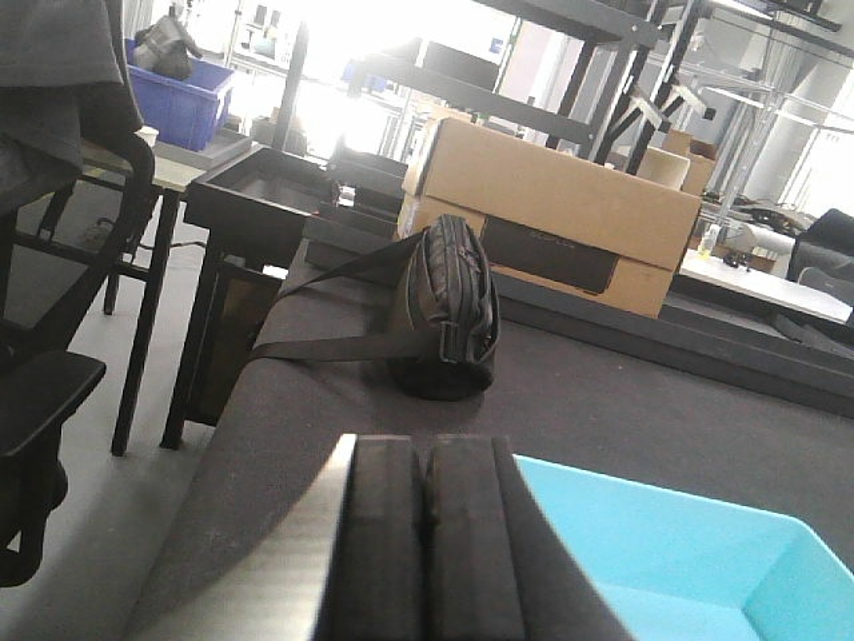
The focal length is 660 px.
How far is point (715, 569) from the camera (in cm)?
54.8
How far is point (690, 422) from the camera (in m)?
0.90
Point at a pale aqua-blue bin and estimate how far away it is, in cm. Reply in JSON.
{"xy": [689, 568], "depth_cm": 54.5}
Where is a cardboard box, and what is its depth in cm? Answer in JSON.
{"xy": [579, 227], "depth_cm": 118.0}
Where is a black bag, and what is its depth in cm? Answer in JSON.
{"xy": [437, 346], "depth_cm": 77.5}
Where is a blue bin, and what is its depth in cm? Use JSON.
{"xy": [167, 96], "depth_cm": 158.5}
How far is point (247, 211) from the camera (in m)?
1.22
